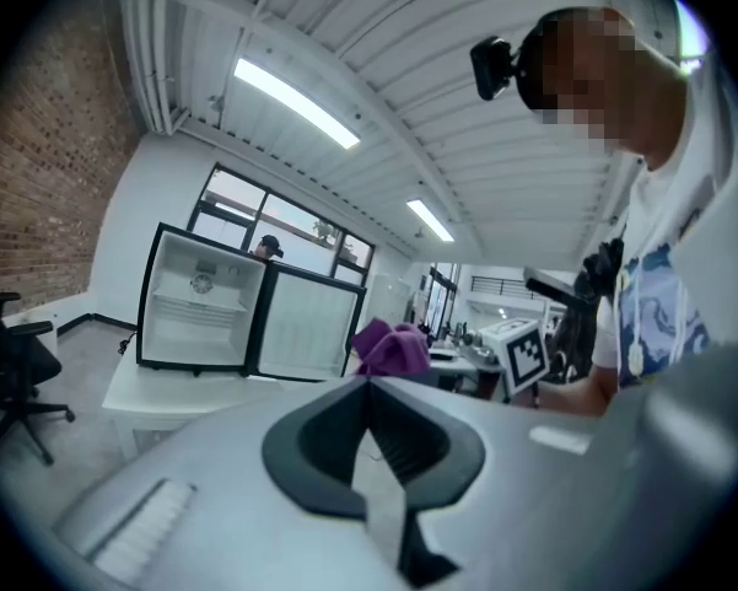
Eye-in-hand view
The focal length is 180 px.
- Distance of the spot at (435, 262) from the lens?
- 172.4 in
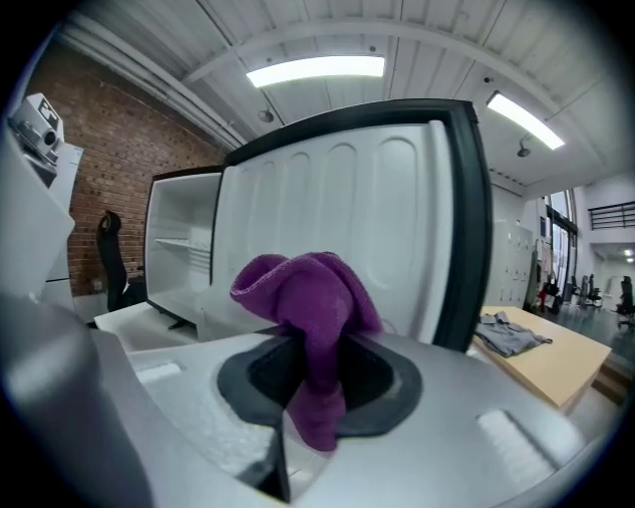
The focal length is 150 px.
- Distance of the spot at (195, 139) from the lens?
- 56.6 in
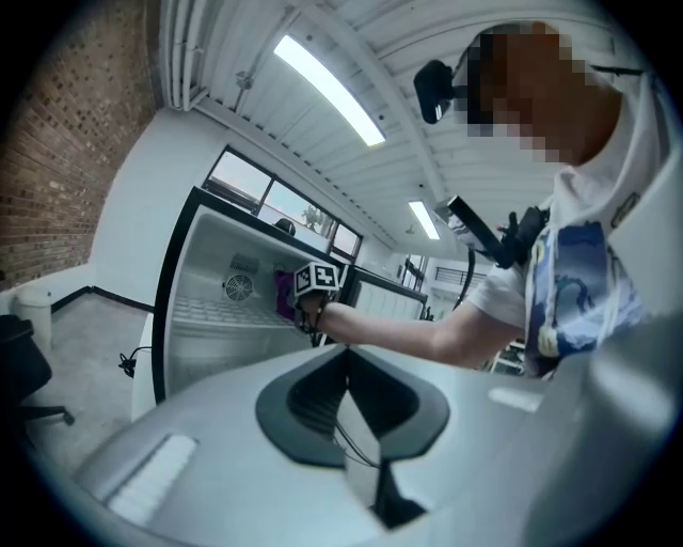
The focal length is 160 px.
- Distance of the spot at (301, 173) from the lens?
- 95.2 in
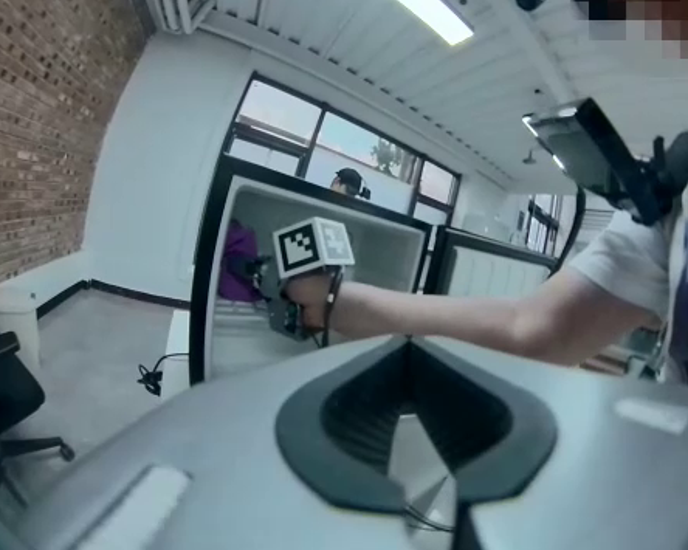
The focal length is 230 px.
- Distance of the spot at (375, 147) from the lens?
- 111.1 in
